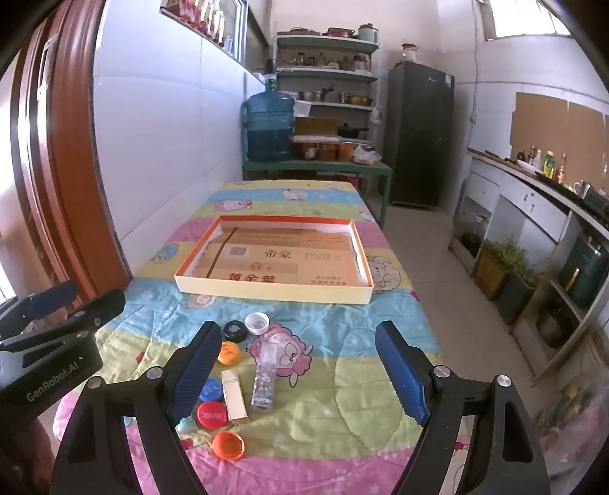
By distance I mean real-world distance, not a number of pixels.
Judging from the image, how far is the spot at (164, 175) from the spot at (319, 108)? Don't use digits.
two hundred eleven centimetres
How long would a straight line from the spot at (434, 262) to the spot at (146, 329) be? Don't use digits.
one hundred fifty-five centimetres
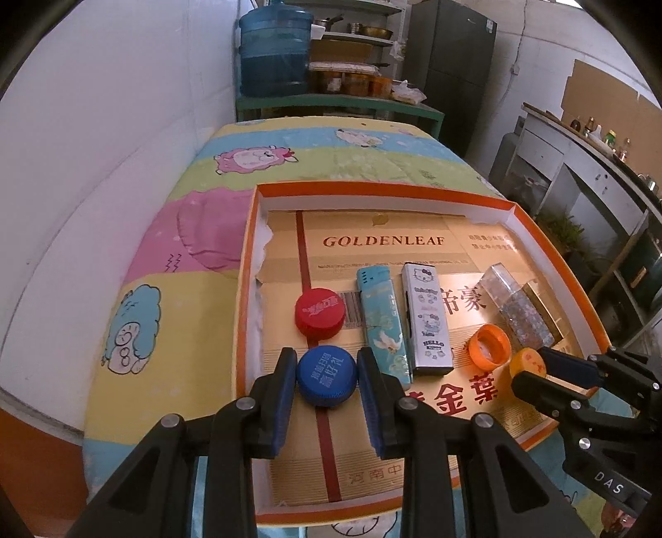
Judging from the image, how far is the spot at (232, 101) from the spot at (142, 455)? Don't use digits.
eighty-nine centimetres
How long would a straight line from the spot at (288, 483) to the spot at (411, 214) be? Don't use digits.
twenty-four centimetres
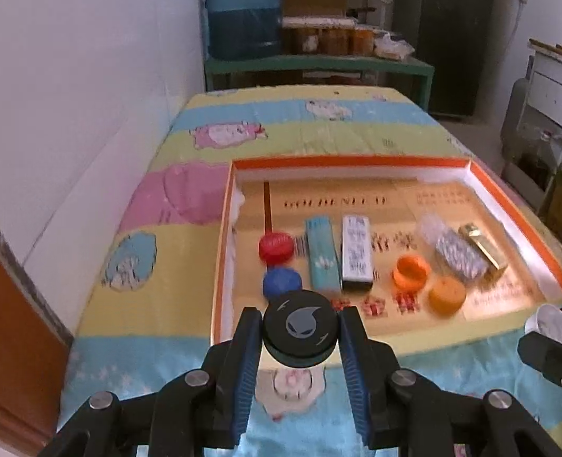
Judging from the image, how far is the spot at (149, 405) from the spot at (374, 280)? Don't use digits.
twenty-one centimetres
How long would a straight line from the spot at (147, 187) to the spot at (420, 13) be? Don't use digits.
two hundred one centimetres
